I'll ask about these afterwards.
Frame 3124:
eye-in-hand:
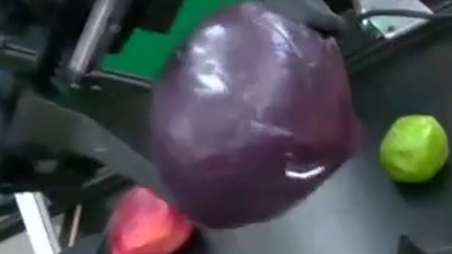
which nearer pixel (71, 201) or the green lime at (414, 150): the green lime at (414, 150)
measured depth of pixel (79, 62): 19.0 centimetres
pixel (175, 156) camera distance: 11.8 centimetres
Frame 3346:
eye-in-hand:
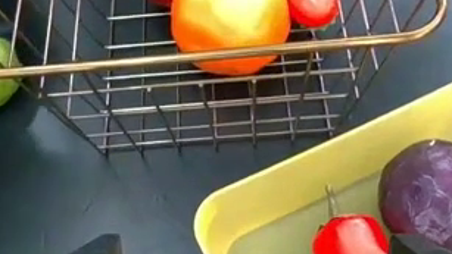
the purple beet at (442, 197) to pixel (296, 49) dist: 11.0 centimetres
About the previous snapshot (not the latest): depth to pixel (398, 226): 33.6 centimetres
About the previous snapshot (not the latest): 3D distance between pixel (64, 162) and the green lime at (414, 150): 24.1 centimetres
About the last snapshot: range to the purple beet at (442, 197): 23.8 centimetres
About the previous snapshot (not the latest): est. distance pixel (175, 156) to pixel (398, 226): 26.4 centimetres
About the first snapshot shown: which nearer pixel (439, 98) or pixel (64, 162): pixel (64, 162)
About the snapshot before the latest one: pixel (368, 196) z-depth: 37.1 centimetres
